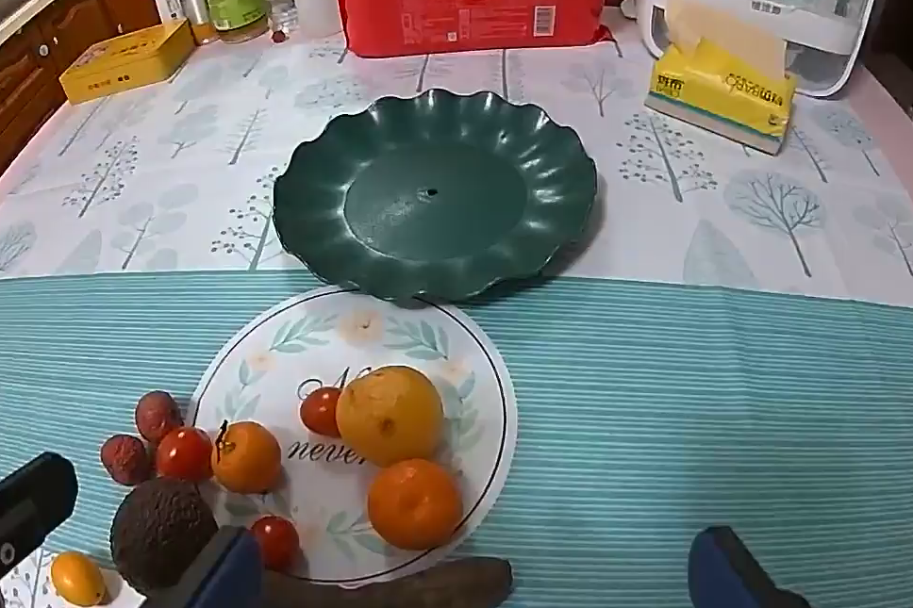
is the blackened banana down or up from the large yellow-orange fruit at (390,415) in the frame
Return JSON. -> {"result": "down"}
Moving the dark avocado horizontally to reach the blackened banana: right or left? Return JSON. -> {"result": "right"}
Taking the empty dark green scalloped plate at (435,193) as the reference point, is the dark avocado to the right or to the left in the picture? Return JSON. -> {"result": "left"}
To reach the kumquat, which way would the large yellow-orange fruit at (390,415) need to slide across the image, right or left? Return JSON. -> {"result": "left"}
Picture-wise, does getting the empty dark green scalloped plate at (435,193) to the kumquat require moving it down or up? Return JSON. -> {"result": "down"}
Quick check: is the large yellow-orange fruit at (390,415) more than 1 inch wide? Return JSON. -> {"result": true}
